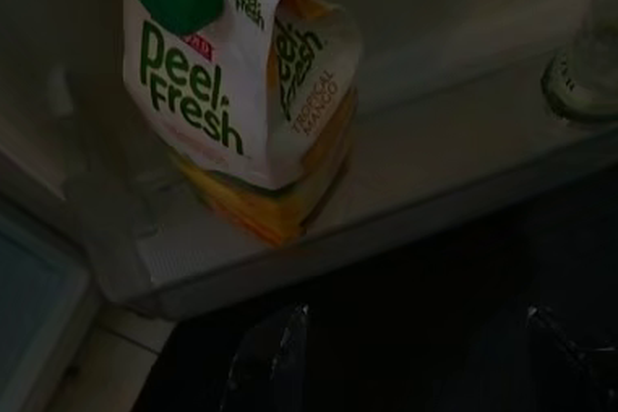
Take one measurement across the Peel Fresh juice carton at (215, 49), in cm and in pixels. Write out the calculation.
Physical span: about 8.5 cm
Endpoints: (122, 61), (357, 33)
Apparent span = sqrt((357 - 122)^2 + (61 - 33)^2) = 237 px
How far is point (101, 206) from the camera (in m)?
0.303
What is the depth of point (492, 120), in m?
0.379
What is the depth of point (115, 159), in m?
0.329
